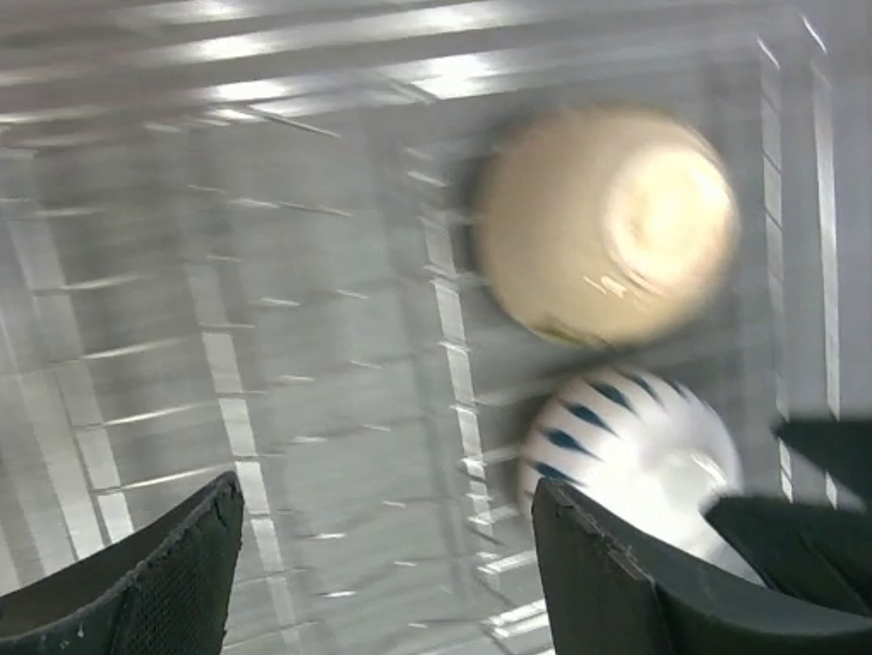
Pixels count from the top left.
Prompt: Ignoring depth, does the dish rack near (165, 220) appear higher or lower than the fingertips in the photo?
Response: Higher

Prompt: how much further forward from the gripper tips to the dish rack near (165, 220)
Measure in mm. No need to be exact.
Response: 181 millimetres

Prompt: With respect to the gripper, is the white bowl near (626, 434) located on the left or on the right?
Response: Right

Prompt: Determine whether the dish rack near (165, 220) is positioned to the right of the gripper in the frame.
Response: No

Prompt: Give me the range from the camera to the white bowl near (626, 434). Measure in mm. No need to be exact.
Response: 309 millimetres

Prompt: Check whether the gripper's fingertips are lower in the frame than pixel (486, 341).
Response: Yes

